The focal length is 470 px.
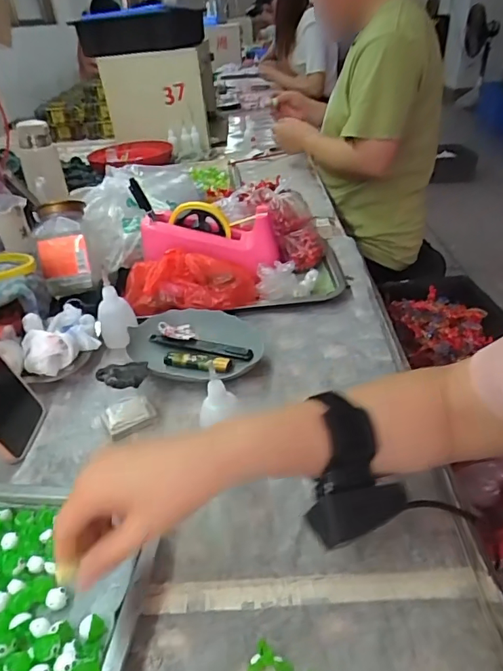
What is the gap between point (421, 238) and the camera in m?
1.177

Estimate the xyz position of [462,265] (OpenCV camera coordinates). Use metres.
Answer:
(0.984, -0.327, 2.204)

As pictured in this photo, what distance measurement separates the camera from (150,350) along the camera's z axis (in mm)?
579

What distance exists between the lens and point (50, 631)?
0.319m

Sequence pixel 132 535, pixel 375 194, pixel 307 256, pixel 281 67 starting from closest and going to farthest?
pixel 132 535 → pixel 307 256 → pixel 375 194 → pixel 281 67

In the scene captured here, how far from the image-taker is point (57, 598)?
33.1 centimetres

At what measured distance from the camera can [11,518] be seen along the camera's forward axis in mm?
394

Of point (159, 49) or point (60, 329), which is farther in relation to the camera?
point (159, 49)

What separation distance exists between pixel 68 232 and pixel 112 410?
304 mm

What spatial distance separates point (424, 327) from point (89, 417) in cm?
67.1

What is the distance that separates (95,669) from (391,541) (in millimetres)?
220

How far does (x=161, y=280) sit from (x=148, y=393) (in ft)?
0.563

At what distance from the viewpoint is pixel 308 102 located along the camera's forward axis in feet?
3.922

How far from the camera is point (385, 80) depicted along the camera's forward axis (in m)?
0.920

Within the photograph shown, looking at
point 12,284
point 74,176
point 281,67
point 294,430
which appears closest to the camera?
point 294,430

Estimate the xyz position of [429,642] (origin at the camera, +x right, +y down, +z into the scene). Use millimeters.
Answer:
(114, 196, 303)

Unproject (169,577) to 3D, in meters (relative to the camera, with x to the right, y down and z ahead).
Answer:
(-0.061, 0.182, 0.354)

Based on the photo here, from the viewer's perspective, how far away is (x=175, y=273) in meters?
0.619

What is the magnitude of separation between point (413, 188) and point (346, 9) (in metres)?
0.402

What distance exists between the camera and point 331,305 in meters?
0.632

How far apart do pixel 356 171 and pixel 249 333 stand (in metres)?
0.642

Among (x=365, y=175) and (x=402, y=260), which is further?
(x=402, y=260)

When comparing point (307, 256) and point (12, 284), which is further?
point (307, 256)
